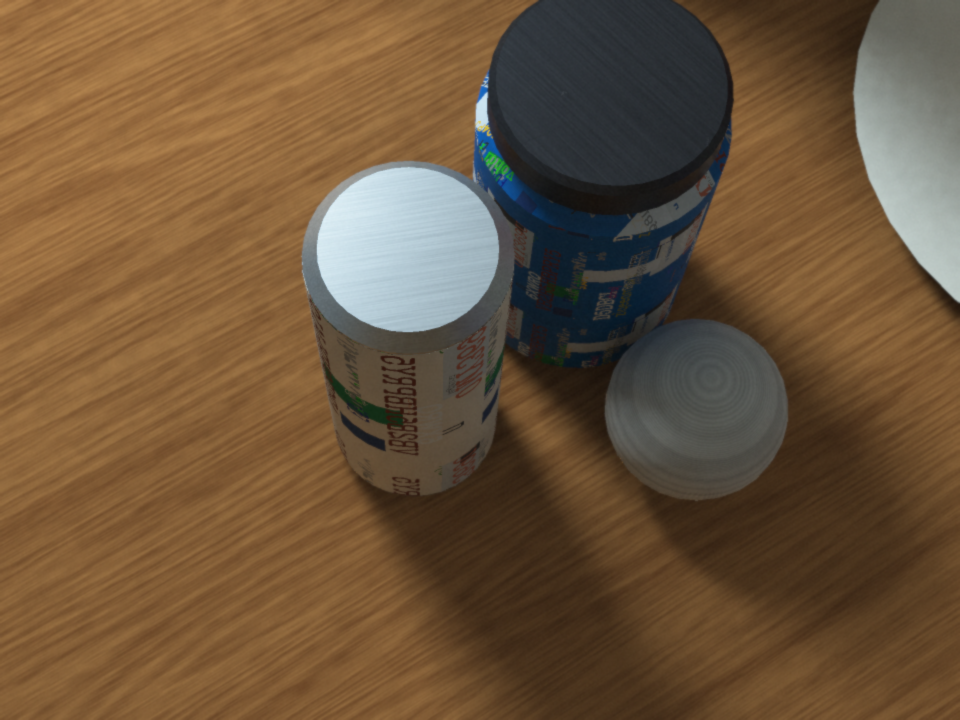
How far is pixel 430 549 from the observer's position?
18.64 inches

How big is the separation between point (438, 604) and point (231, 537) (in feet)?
0.229

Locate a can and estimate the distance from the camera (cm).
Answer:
(410, 321), 35.7 cm

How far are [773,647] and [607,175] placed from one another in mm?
172

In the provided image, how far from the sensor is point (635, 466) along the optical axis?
17.82 inches

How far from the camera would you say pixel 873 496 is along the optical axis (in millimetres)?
484

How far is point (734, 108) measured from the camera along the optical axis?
21.09 inches

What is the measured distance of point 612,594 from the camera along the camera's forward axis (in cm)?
47.0

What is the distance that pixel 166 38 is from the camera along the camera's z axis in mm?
540

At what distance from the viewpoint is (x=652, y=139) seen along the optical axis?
387mm

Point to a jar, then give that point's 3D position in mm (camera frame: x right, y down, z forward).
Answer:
(601, 167), at (32, -50, 383)

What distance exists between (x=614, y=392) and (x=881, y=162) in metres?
0.139

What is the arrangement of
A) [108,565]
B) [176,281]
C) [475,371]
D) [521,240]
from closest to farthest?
[475,371] → [521,240] → [108,565] → [176,281]

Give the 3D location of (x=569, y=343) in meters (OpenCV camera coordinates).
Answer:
(0.029, -0.005, 0.471)

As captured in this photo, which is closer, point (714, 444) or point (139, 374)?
point (714, 444)

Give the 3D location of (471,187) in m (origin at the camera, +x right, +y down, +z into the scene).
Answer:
(-0.002, -0.043, 0.372)

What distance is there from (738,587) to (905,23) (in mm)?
217

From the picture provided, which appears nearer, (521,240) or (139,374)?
(521,240)

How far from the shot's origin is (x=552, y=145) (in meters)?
0.385
